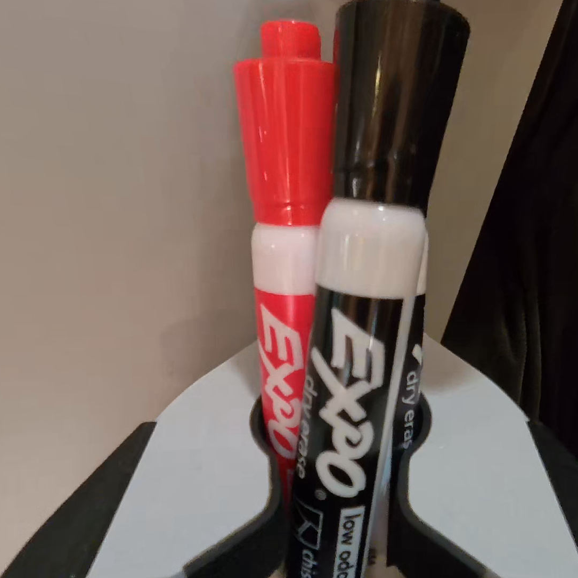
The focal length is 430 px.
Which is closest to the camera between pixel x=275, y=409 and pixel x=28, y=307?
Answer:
Pixel x=275, y=409 sits closer.
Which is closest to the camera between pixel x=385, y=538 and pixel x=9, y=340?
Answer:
Pixel x=385, y=538 sits closer.
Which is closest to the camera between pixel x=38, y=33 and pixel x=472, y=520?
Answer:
Pixel x=472, y=520 sits closer.
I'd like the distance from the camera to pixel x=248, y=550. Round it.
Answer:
The camera is 0.06 m from pixel x=248, y=550.
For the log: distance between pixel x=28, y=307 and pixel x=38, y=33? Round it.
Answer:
I get 0.08 m.
